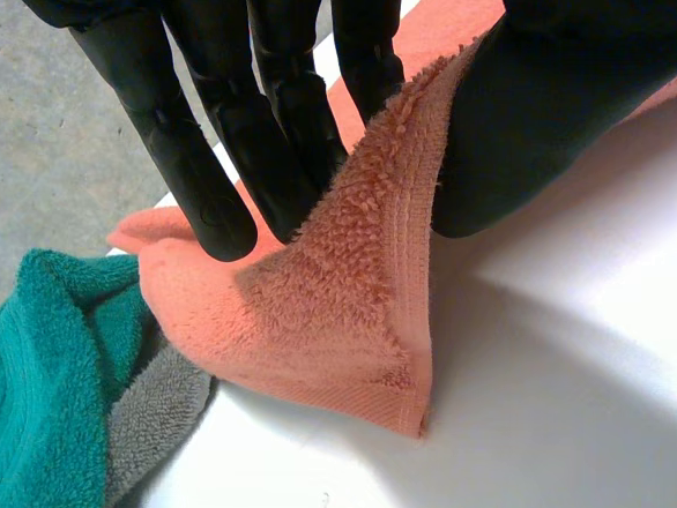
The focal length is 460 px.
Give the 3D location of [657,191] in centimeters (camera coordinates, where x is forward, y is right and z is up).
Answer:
(15.7, 11.3, 2.2)

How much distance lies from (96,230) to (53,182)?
0.08m

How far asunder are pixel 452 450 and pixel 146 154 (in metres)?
0.60

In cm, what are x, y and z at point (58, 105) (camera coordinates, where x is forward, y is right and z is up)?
(56.4, -34.8, 18.5)

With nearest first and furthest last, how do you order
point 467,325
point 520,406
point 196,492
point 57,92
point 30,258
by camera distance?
point 520,406
point 467,325
point 196,492
point 30,258
point 57,92

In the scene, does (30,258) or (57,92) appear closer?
(30,258)

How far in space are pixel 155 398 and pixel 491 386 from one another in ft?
0.52

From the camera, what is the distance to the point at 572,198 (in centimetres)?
17.5

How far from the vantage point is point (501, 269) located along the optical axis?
17.4cm

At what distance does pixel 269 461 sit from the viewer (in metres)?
0.18

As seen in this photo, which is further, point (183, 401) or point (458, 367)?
point (183, 401)

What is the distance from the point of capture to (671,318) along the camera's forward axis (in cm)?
12.9

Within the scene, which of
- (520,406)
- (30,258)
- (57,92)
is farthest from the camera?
(57,92)

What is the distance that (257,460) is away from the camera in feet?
0.62

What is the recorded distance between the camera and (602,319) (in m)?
0.14

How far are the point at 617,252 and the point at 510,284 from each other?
0.04 metres

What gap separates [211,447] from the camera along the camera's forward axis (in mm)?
211

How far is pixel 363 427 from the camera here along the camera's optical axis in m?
0.17

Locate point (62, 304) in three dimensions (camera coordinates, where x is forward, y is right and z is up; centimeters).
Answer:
(24.5, -14.8, -2.7)

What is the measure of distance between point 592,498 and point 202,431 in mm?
171

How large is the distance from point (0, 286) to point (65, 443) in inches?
19.89

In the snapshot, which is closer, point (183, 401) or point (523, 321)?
point (523, 321)

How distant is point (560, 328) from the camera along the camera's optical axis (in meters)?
0.15
